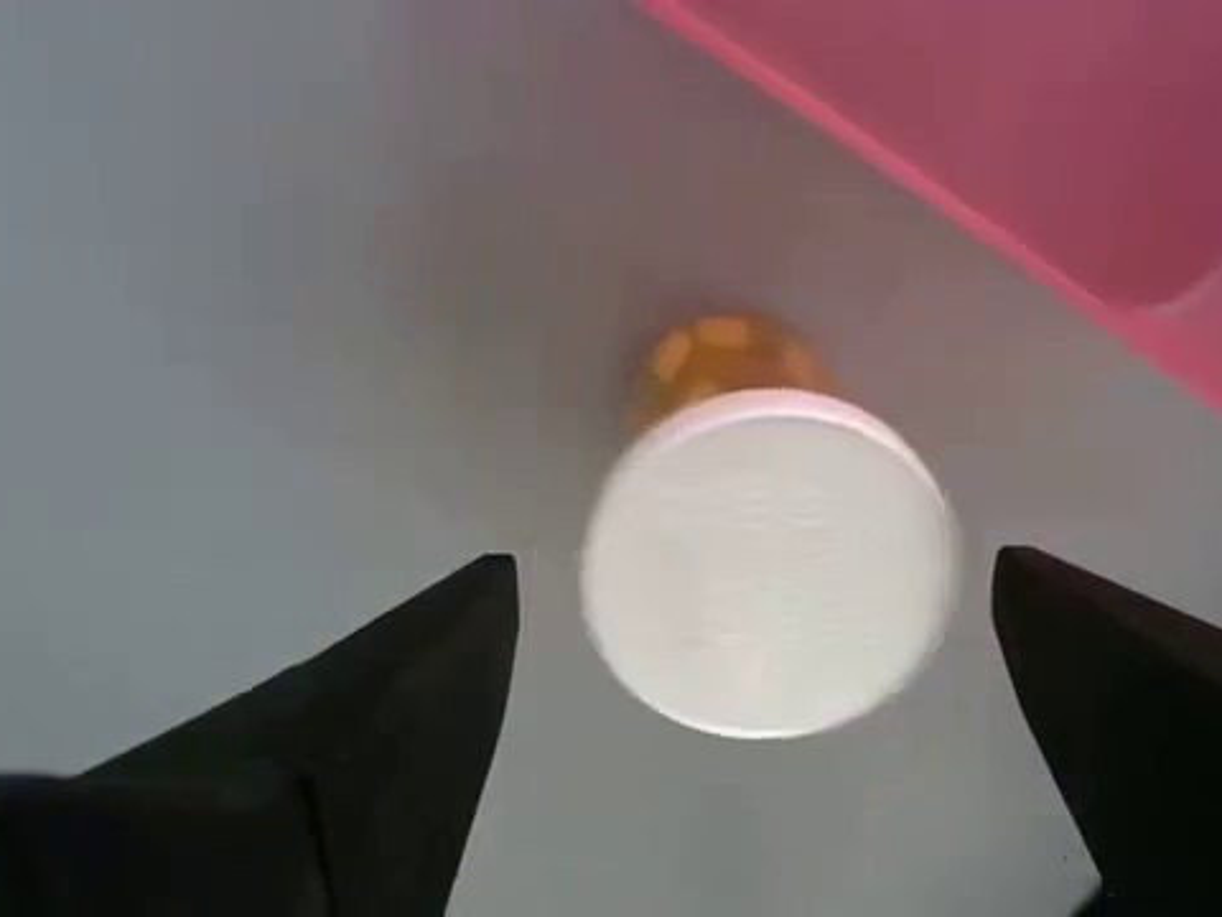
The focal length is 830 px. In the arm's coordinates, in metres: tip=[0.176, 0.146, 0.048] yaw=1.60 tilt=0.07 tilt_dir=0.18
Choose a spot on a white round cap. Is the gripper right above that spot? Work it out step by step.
White round cap: at (770, 559)
Going straight down, the gripper lands at: (776, 593)
Gap right in the image ≈ -0.002 m
Gap up in the image ≈ 0.013 m
Image right, in the arm's axes = (cos(yaw), sin(yaw)) = (cos(1.60), sin(1.60)) = (-0.029, 1.000)
Image up, in the arm's axes = (-sin(yaw), cos(yaw)) = (-1.000, -0.029)
Move = gap right × image right + gap up × image up = -0.002 × (-0.029, 1.000) + 0.013 × (-1.000, -0.029) = (-0.013, -0.002) m
New position = tip + move = (0.176, 0.146) + (-0.013, -0.002) = (0.163, 0.144) m
Distance to move = √((-0.013)² + (-0.002)²) = 0.013 m
Lined up (within 0.02 m)? 0.013 < 0.02, so yes
